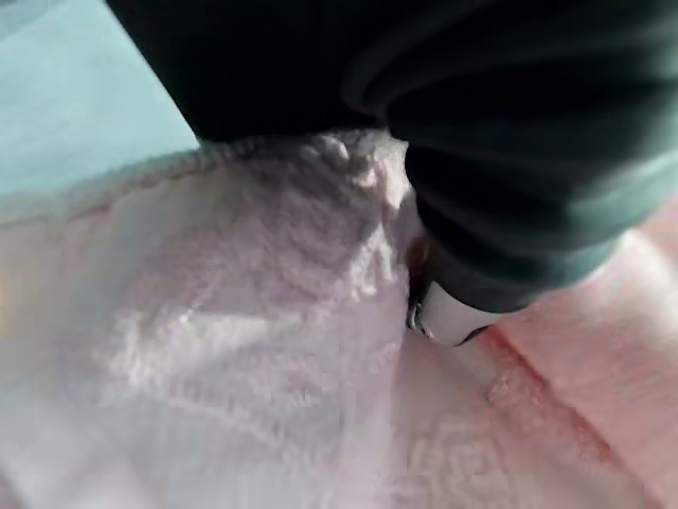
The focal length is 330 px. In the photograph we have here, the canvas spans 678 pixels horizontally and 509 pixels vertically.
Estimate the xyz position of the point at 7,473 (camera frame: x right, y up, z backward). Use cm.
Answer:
(-14.4, -8.4, -13.8)

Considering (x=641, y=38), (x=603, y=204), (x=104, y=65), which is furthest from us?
(x=104, y=65)

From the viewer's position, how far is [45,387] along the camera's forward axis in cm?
14.7

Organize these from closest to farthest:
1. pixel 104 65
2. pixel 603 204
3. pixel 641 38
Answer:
pixel 641 38 < pixel 603 204 < pixel 104 65

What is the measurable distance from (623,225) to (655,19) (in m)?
0.036

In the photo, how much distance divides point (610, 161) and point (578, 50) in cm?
1.6

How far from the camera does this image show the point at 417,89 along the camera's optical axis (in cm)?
5.4

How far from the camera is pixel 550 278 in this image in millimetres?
77

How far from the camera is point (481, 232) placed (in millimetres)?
73

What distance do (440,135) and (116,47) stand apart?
242mm

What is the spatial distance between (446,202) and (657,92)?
0.038m

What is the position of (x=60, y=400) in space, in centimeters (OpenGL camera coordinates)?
(-12.6, -5.5, -14.6)

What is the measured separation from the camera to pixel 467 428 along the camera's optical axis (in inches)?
4.98

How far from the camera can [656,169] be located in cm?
4.4

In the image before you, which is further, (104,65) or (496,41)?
(104,65)

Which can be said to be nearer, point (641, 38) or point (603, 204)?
point (641, 38)

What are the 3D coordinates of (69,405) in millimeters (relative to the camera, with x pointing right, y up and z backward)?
(-122, -58, -146)

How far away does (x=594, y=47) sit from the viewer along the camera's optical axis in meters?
0.036

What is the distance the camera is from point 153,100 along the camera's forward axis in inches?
7.65

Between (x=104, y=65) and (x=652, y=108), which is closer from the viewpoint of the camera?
(x=652, y=108)

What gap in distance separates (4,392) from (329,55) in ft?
0.648

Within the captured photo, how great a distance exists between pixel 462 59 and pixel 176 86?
9.3 centimetres

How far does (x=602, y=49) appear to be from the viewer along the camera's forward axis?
0.035 meters
